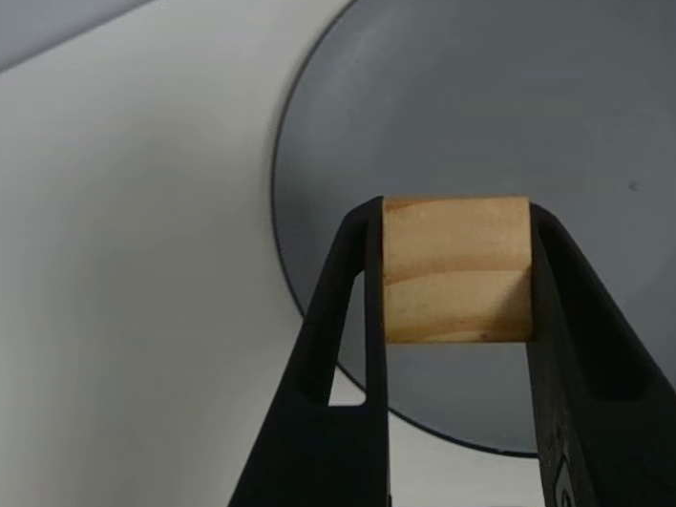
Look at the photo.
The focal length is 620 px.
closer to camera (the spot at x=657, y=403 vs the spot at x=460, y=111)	The spot at x=657, y=403.
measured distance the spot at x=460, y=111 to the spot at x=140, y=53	18.1 cm.
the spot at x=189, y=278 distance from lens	32.2 cm.
